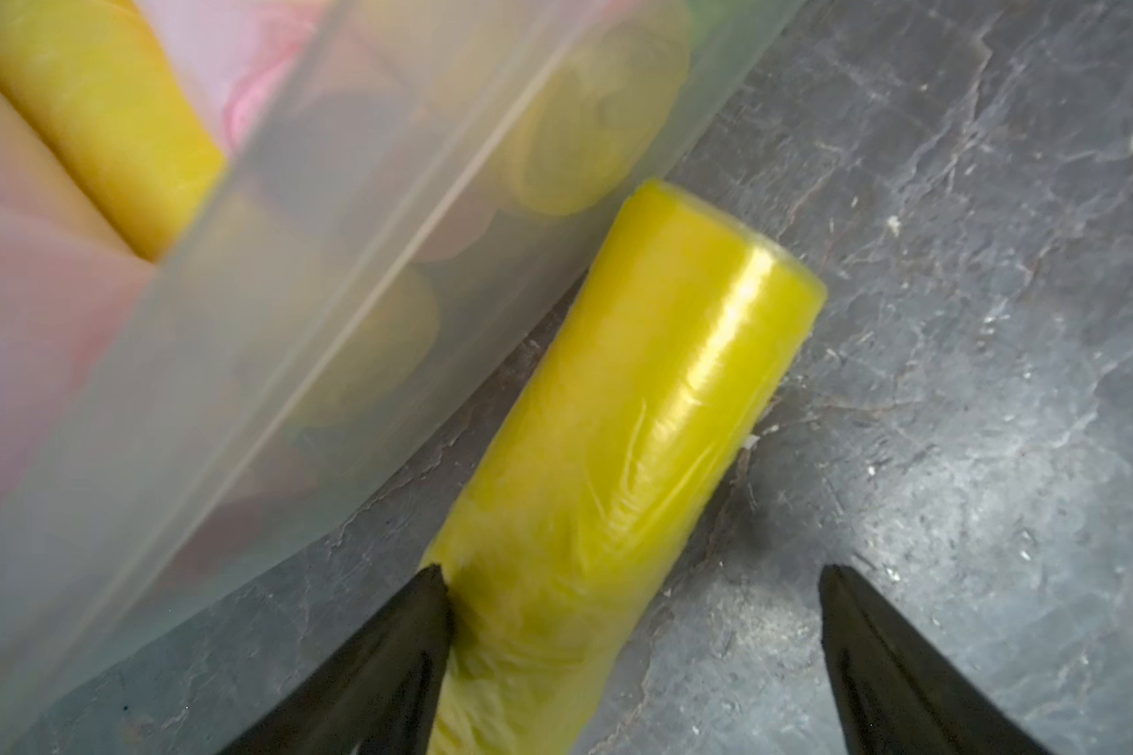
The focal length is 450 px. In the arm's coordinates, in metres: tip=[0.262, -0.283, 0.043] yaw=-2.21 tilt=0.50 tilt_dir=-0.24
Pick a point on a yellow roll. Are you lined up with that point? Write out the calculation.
Yellow roll: pixel (558, 543)
Spot straight below the gripper: (629, 596)
Offset right in the image ≈ -0.011 m
Offset up in the image ≈ 0.015 m
Image right, in the arm's axes = (cos(yaw), sin(yaw)) = (cos(-2.21), sin(-2.21)) = (-0.597, -0.803)
Image up, in the arm's axes = (-sin(yaw), cos(yaw)) = (0.803, -0.597)
Move = offset right × image right + offset up × image up = -0.011 × (-0.597, -0.803) + 0.015 × (0.803, -0.597) = (0.019, 0.000) m
New position = tip + move = (0.262, -0.283) + (0.019, 0.000) = (0.281, -0.283) m
Distance to move = √(0.019² + 0.000²) = 0.019 m
Lined up (within 0.02 m)? 0.019 < 0.02, so yes
